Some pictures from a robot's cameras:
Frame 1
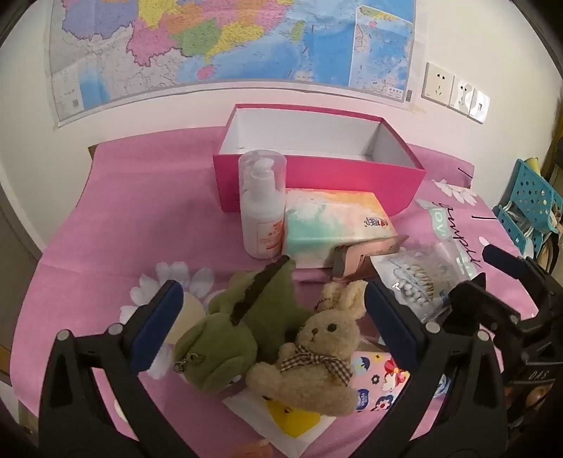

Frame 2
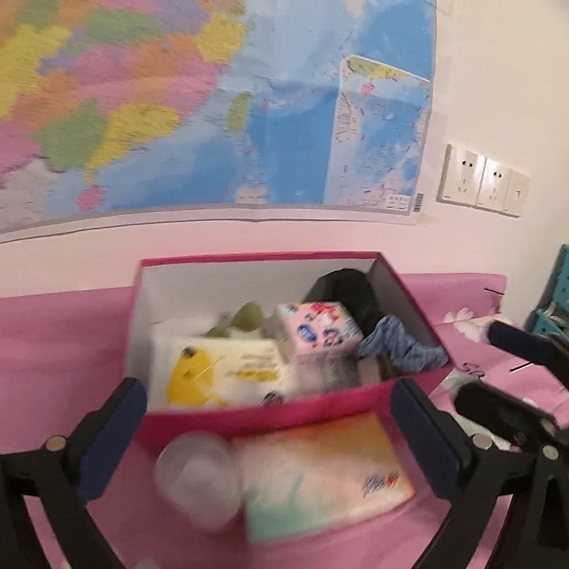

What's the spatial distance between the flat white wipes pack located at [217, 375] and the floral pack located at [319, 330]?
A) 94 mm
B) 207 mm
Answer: A
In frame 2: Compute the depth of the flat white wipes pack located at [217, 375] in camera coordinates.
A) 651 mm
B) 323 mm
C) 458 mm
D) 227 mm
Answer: D
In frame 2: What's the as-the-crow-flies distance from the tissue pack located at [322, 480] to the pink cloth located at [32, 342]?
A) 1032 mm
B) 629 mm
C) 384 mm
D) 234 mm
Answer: C
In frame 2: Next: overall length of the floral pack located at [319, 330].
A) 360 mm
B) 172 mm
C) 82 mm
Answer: C
